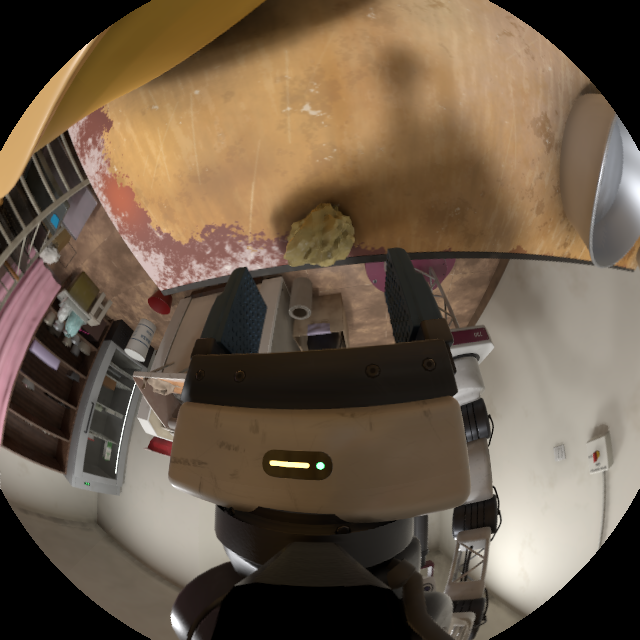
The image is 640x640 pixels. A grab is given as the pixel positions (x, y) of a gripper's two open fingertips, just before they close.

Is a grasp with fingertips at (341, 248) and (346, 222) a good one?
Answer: No

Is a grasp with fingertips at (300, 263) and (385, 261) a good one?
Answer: No

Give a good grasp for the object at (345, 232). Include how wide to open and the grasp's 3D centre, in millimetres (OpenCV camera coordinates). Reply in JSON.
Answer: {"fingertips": [[272, 231], [367, 233]], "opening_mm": 72, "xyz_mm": [0, -66, 153]}

